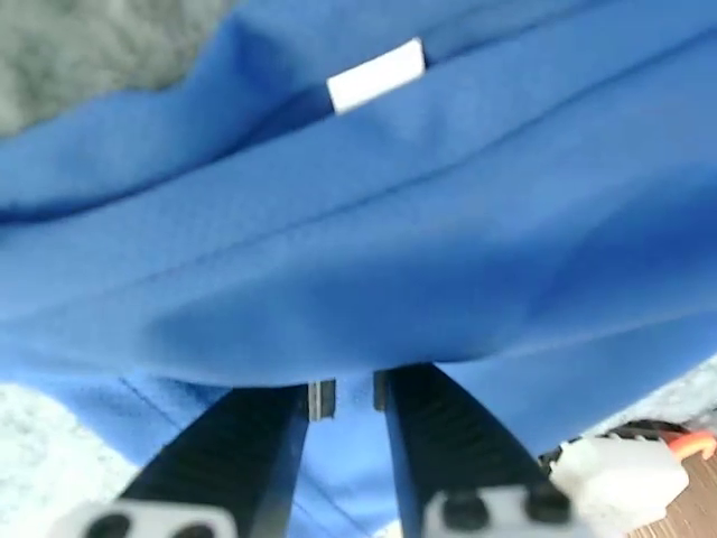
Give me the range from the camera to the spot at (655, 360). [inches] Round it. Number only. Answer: 6
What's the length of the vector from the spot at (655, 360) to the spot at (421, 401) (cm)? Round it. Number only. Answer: 8
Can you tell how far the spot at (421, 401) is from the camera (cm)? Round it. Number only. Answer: 11
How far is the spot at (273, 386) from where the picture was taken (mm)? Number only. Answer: 111
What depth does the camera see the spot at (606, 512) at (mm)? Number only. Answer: 199
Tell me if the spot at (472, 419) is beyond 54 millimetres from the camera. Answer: Yes
